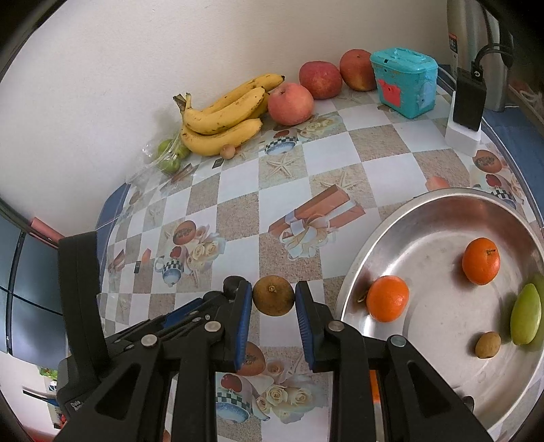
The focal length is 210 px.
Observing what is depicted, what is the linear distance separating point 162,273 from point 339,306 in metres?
0.26

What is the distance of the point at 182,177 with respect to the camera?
0.38 meters

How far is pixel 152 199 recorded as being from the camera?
39.0 centimetres

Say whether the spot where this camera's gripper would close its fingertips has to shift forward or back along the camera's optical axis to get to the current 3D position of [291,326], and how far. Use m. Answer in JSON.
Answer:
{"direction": "forward", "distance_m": 0.051}

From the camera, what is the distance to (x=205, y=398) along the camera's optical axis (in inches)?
1.70

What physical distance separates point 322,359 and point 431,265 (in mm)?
147

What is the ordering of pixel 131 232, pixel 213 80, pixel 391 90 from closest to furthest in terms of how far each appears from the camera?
pixel 391 90
pixel 213 80
pixel 131 232

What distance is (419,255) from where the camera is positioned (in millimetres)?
151

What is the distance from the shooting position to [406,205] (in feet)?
0.48

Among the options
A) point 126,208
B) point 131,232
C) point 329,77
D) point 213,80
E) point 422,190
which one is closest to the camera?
point 422,190

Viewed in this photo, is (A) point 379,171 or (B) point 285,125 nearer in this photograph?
(A) point 379,171

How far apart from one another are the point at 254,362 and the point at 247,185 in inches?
8.52

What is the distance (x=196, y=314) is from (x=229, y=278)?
5.8 centimetres

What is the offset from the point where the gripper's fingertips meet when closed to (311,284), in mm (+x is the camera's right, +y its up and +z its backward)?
(37, -11, -59)

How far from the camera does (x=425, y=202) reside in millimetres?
137

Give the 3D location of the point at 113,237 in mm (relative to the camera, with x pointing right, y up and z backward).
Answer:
(-404, -9, -422)

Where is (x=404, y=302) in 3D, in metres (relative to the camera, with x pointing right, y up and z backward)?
(0.096, -0.050, -0.123)

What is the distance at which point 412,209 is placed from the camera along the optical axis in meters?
0.14

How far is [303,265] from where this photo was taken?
200 mm

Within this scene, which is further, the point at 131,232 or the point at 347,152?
the point at 131,232

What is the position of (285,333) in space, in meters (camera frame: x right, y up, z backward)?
(0.013, -0.093, -0.179)

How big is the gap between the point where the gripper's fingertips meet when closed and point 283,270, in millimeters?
79

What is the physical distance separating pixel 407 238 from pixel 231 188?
0.23 metres

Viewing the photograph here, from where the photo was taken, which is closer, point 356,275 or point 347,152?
point 356,275

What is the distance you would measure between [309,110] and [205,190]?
0.662 feet

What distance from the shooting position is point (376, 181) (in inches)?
7.80

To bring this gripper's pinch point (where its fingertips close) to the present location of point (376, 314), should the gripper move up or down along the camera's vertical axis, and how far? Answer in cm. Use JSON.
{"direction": "down", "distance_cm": 2.4}
